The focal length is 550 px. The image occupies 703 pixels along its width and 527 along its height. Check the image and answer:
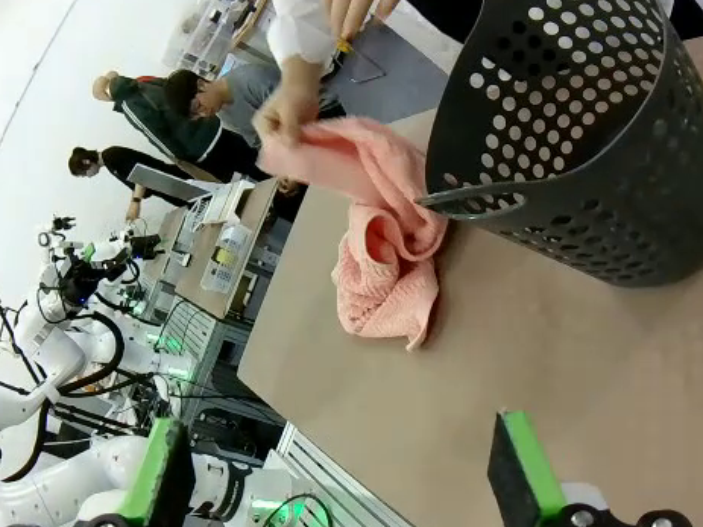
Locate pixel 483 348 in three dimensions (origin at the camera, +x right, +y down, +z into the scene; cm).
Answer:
(15.2, 9.6, 61.1)

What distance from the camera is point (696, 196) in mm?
340

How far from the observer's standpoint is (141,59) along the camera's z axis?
383.8cm

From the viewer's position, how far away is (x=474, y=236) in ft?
2.322

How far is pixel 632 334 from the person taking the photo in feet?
1.478

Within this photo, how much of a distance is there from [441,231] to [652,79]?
0.350m

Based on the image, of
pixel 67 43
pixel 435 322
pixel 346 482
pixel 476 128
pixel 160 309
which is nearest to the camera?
pixel 476 128

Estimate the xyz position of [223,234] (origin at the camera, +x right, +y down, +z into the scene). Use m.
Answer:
(-0.532, -0.122, 2.255)

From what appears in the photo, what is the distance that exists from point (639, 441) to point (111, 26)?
435.2 centimetres

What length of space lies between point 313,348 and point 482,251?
15.86 inches

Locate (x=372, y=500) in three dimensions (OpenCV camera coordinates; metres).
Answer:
(0.040, 0.404, 0.880)

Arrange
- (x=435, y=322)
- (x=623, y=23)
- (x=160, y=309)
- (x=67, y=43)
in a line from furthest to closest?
(x=67, y=43)
(x=160, y=309)
(x=435, y=322)
(x=623, y=23)

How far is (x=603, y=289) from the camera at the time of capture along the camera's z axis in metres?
0.498

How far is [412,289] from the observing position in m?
0.731

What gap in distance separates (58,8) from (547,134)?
13.796ft

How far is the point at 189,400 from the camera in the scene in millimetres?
2157

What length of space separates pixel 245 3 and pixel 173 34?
0.609 m

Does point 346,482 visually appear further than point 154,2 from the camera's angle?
No

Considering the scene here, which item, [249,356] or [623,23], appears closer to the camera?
[623,23]

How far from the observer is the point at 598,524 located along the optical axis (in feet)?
0.299

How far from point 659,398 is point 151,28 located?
433.2 cm

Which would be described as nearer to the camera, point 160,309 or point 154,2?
point 160,309

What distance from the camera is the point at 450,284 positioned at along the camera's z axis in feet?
2.336
